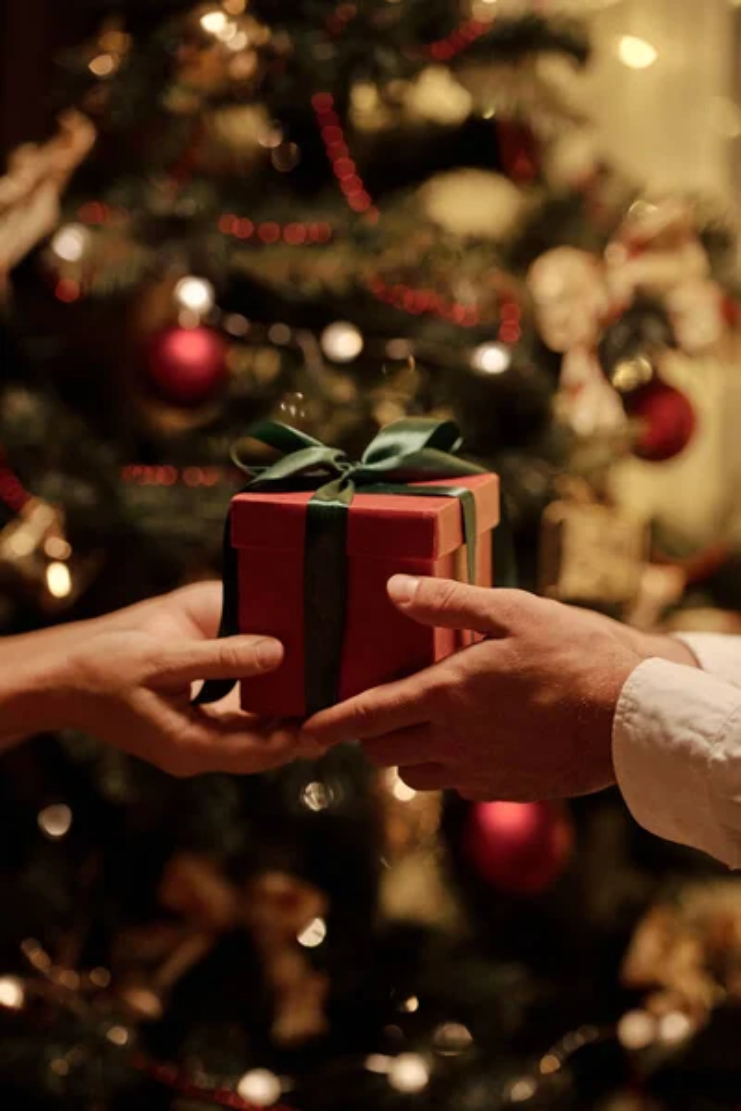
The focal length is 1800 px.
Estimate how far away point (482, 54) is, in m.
1.045
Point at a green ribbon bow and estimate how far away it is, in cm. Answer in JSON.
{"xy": [330, 526], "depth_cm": 77.4}
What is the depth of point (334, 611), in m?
0.783
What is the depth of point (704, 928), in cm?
113.1
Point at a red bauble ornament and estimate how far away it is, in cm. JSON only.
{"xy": [517, 845], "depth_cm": 104.5}
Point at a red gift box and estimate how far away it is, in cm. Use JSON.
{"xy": [367, 580], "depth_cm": 77.9}
